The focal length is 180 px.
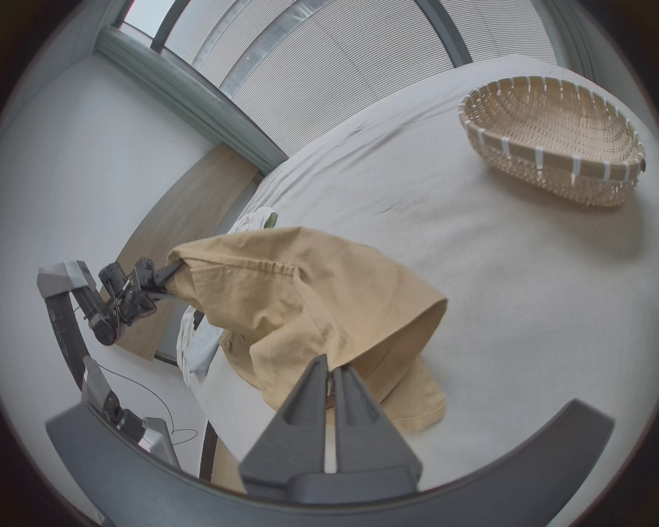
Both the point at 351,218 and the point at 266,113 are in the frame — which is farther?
the point at 266,113

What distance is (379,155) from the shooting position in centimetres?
36.8

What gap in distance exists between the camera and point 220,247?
24.0 centimetres

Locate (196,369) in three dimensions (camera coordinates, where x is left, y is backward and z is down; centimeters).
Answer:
(35.0, -35.7, 27.6)

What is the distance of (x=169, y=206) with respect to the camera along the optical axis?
791 mm

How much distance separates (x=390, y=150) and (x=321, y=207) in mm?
211

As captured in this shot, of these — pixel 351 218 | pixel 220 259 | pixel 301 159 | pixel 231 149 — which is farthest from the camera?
pixel 231 149

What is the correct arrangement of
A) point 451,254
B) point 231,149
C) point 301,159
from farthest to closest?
point 231,149
point 301,159
point 451,254

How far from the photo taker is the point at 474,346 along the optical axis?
0.111 meters

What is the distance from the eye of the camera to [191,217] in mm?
886

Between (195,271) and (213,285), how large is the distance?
39mm

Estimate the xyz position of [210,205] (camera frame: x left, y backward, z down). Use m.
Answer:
(0.769, -0.985, -0.380)

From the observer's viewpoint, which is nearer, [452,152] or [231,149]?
[452,152]

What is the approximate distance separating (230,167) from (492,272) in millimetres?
1526

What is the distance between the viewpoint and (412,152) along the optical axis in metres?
0.297

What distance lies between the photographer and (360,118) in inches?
26.84

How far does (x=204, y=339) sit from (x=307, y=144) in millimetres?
1241

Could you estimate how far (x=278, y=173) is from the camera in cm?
105.1

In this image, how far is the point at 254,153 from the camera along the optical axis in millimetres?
1181

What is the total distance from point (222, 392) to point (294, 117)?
1.473m

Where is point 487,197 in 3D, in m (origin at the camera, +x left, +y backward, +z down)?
(-0.185, -0.156, -0.077)

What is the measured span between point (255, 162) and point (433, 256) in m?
1.518

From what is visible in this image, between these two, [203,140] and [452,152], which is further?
[203,140]
